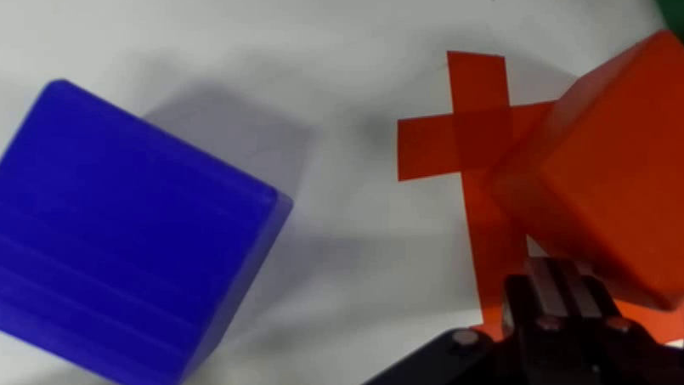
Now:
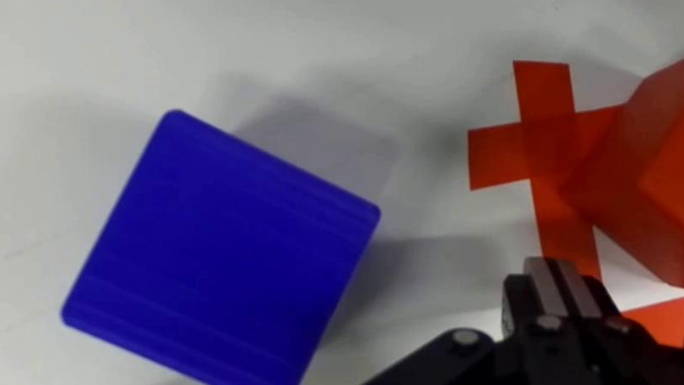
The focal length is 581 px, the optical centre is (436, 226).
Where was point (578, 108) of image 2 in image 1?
[512, 102]
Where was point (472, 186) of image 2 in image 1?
[400, 177]
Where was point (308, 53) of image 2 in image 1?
[233, 35]
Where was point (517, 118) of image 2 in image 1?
[449, 110]
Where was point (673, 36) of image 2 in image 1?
[612, 34]
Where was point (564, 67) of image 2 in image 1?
[500, 60]
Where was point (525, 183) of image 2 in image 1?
[456, 176]
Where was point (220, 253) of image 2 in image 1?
[102, 231]
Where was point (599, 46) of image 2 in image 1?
[536, 41]
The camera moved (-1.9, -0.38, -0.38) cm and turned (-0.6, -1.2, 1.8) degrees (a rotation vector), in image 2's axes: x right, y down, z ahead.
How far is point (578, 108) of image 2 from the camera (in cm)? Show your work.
In image 1: (512, 102)
Lens distortion: small
Without the rotation = (512, 102) rotated by (0.6, 1.2, -1.8) degrees = (521, 93)
Shift in x = 521 - 578 = -57 px
Pixels from centre = 521 - 436 = 85 px
Depth = (focal length × move right - pixels from centre × move ahead) / shift = (581 × (-1.9) - 85 × (-0.38)) / (-57) = (-1103.9 - (-32.3)) / (-57) = -1071.6 / (-57) = 18.8 cm
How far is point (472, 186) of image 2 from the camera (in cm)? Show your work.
In image 1: (400, 177)
Lens distortion: small
Without the rotation = (400, 177) rotated by (0.6, 1.2, -1.8) degrees = (411, 172)
Shift in x = 411 - 472 = -61 px
Pixels from centre = 411 - 436 = -25 px
Depth = (focal length × move right - pixels from centre × move ahead) / shift = (581 × (-1.9) - (-25) × (-0.38)) / (-61) = (-1103.9 - 9.5) / (-61) = -1113.4 / (-61) = 18.3 cm
